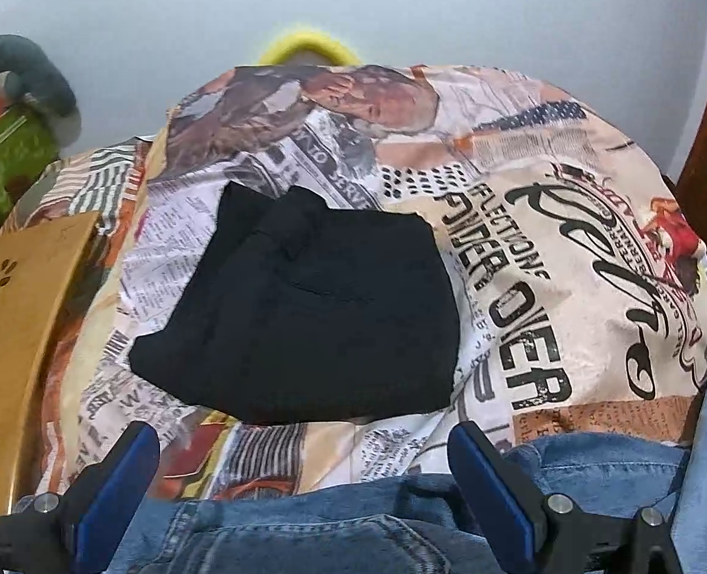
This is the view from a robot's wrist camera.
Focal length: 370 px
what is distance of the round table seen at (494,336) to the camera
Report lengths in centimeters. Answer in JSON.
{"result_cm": null}
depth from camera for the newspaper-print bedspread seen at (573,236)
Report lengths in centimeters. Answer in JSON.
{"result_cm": 29}
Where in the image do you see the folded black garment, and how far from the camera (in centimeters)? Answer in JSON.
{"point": [307, 303], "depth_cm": 33}
